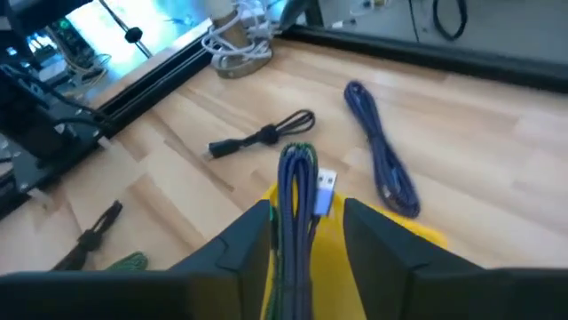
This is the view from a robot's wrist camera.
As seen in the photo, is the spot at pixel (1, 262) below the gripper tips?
Yes.
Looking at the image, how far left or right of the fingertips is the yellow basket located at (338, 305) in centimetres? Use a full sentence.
The horizontal offset in the image from the tool tip to the yellow basket is 2.7 centimeters right.
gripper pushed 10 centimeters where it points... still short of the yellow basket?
no
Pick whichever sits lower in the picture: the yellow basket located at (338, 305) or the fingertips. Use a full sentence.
In the picture, the yellow basket located at (338, 305) appears lower than the fingertips.
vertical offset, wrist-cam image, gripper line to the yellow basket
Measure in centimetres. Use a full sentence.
In the eye-in-hand camera, the up/down gap between the gripper's aim and the yellow basket is 10.3 centimeters down.
